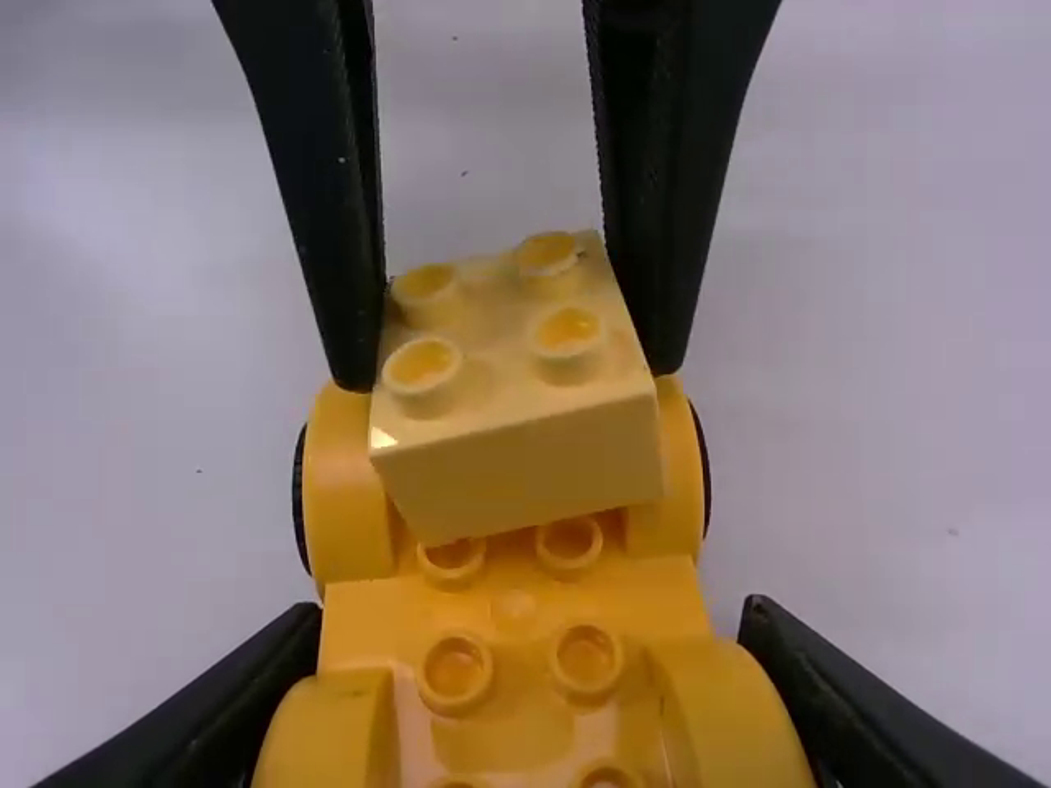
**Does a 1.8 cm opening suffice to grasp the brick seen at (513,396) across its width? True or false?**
False

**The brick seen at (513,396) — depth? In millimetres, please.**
Close to 75 mm.

